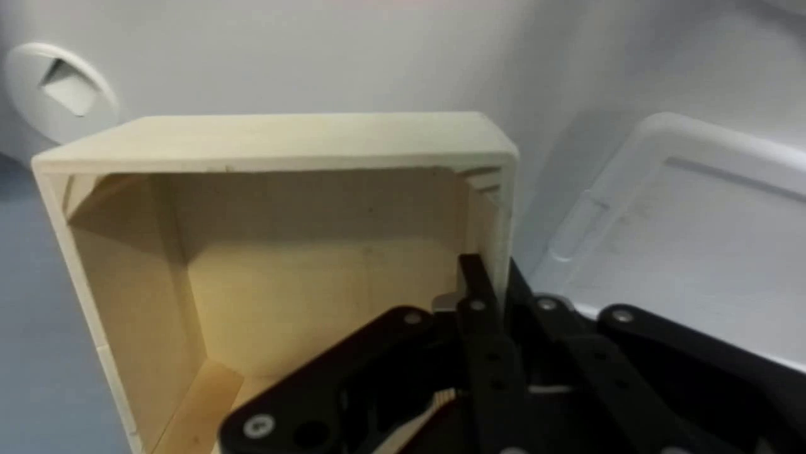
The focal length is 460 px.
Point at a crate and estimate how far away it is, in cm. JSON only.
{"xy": [253, 227], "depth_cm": 20.2}
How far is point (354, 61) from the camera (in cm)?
30.0
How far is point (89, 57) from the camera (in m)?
0.314
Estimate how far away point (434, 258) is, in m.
0.211
